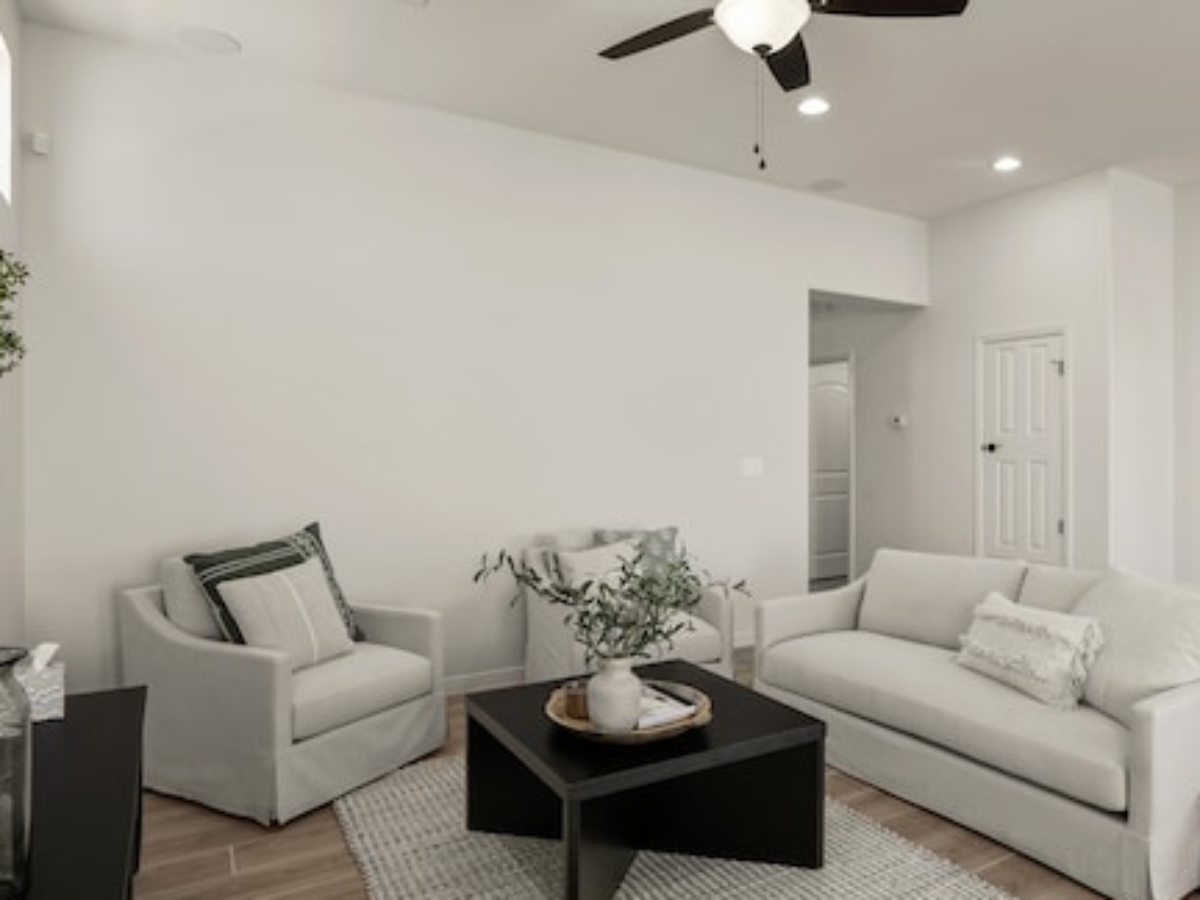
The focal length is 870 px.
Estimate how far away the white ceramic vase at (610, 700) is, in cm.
237.3
